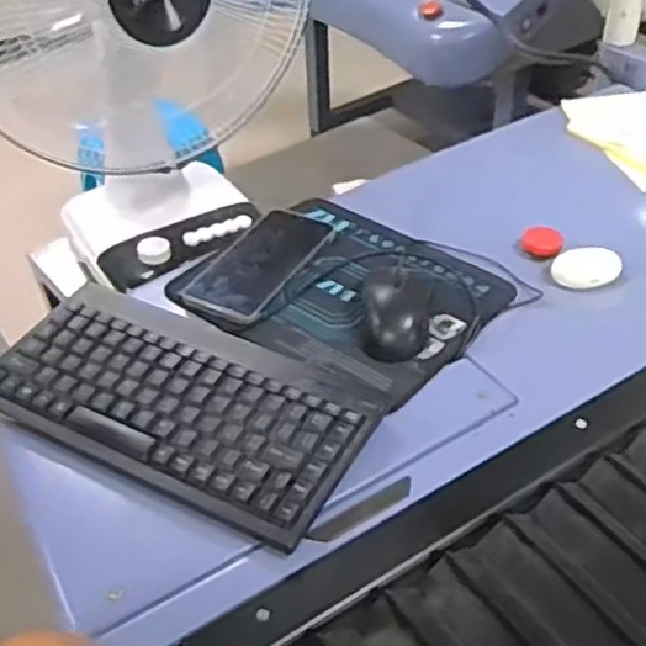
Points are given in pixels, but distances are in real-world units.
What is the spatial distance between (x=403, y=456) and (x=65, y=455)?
24.1cm

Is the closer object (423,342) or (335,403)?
(335,403)

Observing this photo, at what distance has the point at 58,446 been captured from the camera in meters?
0.58

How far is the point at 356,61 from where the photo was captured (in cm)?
257.9

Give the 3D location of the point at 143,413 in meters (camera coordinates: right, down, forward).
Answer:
(-0.131, 0.067, 0.594)

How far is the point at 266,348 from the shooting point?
2.170 ft

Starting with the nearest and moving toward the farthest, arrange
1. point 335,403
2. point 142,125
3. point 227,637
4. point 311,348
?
point 227,637, point 335,403, point 311,348, point 142,125

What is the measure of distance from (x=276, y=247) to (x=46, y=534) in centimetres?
34.3

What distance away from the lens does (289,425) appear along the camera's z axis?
1.908ft

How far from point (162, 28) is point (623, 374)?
65.0 centimetres

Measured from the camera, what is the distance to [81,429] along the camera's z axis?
58.6 cm

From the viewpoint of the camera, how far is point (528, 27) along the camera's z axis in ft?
5.20

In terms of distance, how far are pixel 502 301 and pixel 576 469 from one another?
0.19m

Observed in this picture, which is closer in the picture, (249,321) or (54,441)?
(54,441)

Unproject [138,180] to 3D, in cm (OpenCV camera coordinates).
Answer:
(-27.9, -21.5, 125.3)

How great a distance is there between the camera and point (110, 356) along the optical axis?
63.6cm

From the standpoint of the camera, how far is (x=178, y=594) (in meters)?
0.50

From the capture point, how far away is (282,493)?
1.762 ft

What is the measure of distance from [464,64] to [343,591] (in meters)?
1.34

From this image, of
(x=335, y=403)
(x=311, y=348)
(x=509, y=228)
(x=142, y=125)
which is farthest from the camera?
(x=142, y=125)

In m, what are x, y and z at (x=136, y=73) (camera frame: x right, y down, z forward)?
(-0.255, -0.340, 1.137)

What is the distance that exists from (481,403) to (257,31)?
681 millimetres

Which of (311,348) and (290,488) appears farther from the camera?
(311,348)
